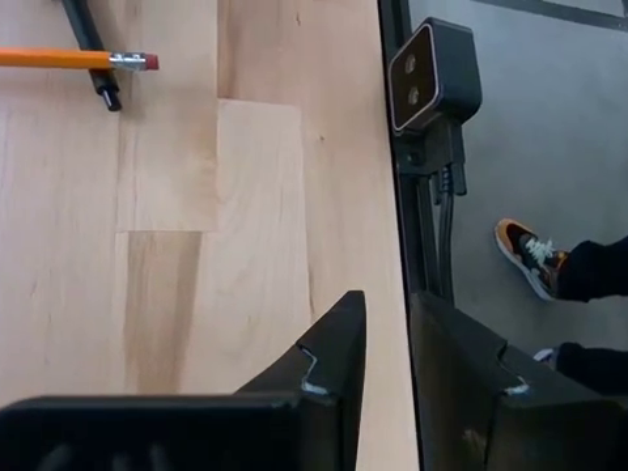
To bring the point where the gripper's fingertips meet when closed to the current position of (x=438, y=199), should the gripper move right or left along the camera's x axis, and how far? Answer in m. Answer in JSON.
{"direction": "right", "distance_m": 0.044}

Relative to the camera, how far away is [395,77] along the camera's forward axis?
23.0 cm

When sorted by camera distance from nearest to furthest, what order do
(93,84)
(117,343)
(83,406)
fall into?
(83,406) → (117,343) → (93,84)

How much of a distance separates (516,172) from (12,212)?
1.311m

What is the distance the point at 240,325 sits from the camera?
0.201 metres

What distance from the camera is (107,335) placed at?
7.43 inches

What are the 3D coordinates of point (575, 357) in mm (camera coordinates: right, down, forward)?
(553, 260, 839)

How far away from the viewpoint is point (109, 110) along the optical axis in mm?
208

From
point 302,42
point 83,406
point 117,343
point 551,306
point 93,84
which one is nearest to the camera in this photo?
point 83,406

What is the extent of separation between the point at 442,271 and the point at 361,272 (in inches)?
1.79

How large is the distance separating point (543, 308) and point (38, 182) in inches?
49.54

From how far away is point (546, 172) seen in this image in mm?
1276

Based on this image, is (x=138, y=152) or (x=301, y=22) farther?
(x=301, y=22)

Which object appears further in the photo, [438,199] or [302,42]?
[302,42]

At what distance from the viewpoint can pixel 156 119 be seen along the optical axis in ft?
0.701

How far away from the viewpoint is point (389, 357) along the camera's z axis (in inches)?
8.35

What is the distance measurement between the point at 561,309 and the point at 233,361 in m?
1.246

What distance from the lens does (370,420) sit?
203 millimetres

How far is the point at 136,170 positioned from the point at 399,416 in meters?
0.173

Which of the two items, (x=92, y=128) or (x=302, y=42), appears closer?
(x=92, y=128)

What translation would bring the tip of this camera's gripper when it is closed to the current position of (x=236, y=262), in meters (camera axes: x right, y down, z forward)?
(-0.058, -0.007, 0.099)

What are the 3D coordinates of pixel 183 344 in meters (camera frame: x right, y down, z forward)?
(-0.057, 0.049, 0.194)

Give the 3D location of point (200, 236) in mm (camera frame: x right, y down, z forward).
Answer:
(-53, 0, 206)

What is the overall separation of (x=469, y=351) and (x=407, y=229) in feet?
0.543

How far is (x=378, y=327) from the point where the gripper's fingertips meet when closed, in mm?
111

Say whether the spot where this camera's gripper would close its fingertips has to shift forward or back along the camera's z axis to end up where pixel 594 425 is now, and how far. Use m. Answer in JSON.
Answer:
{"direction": "back", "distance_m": 0.073}

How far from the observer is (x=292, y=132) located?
0.228m
